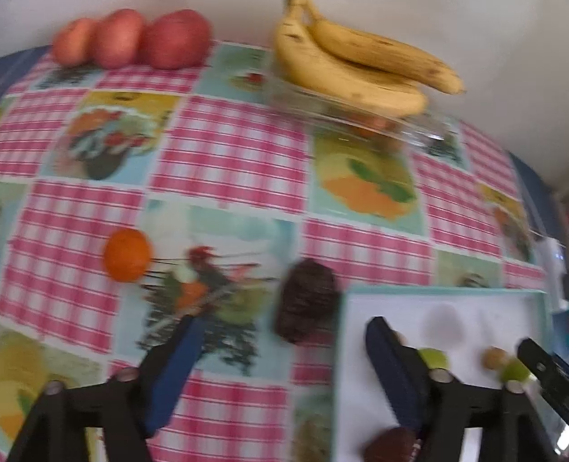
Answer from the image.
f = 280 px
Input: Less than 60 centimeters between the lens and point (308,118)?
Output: yes
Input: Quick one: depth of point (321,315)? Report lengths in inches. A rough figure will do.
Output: 7 inches
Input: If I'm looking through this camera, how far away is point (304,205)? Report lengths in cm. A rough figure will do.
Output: 22 centimeters
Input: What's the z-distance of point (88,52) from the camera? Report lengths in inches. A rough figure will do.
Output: 9 inches
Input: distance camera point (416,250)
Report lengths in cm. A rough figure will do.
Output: 22 centimeters
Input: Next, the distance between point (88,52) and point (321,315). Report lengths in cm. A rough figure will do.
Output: 39 centimeters
